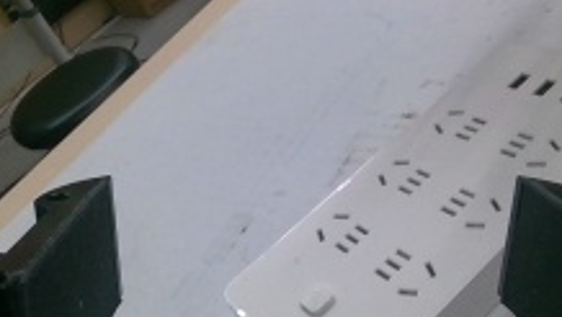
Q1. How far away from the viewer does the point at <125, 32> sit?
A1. 267.2 centimeters

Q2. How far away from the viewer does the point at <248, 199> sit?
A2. 34.6 centimeters

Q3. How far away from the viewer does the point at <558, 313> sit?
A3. 8.8 centimeters

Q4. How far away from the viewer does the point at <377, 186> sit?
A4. 27.3 centimeters

